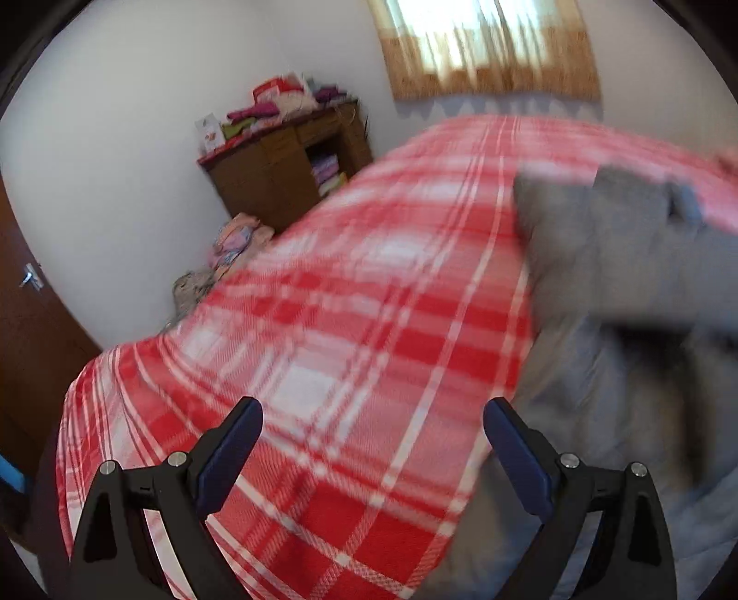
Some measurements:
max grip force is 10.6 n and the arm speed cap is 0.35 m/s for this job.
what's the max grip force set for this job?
the max grip force is 10.6 n.
How far away from the viewer does the brown dresser seen at 286,171 sit? Give it in metres. Format: JSON
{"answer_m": 1.43}
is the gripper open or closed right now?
it's open
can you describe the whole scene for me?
it's a bedroom with a bed covered in a red and white plaid sheet, and a grey padded garment or cover is spread over the right side. a brown wooden desk piled with colorful items stands by the white wall, with a heap of fabric near it. there's a curtained window at the back and a brown door on the left.
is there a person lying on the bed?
no, nobody is on the bed.
